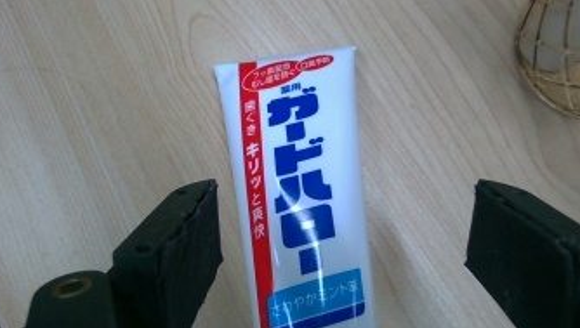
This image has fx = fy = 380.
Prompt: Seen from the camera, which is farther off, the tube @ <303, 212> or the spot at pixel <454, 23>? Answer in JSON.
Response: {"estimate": "spot at pixel <454, 23>"}

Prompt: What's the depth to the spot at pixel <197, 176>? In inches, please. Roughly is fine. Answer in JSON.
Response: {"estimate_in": 6}

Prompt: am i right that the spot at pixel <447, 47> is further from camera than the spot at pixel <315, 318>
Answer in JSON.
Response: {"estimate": true}

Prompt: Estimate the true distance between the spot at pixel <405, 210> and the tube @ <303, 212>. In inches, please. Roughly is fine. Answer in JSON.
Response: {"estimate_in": 2}

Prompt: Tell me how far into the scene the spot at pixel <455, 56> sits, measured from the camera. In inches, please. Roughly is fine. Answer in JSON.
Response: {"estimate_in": 7}

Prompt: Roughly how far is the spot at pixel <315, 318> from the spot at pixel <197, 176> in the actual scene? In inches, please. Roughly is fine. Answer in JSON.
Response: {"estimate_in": 3}

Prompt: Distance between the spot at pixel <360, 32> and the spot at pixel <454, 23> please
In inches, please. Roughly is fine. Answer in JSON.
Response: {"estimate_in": 2}

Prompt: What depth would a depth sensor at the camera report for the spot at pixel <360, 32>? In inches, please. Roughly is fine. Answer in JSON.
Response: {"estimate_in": 7}

